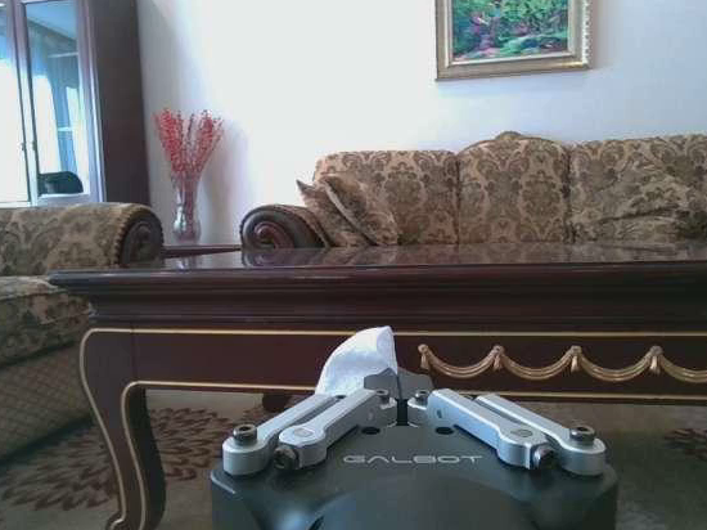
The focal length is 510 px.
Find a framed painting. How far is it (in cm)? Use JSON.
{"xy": [512, 12], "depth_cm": 265.3}
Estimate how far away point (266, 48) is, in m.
2.926
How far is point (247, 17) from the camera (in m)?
2.933
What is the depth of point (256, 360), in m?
0.827
